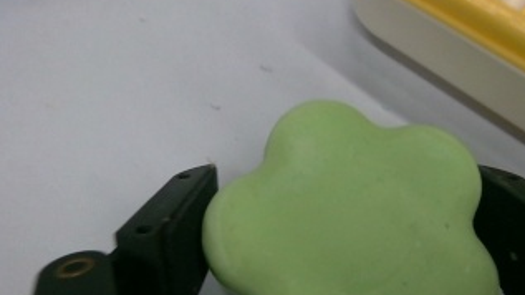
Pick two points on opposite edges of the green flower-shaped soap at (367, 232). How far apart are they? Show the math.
Real size ≈ 4.9 cm
Edges: (209, 261), (473, 214)
Apparent size = √((473 − 209)² + (261 − 214)²) = 268 px
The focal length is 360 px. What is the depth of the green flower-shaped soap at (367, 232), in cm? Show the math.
Depth = focal length × real size / apparent size = 360 × 4.9 / 268 = 6.6 cm
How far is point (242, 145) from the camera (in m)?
0.117
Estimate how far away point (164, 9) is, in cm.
13.9
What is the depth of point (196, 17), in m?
0.137
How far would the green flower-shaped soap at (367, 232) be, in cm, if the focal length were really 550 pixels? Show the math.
Depth = focal length × real size / apparent size = 550 × 4.9 / 268 = 10.1 cm
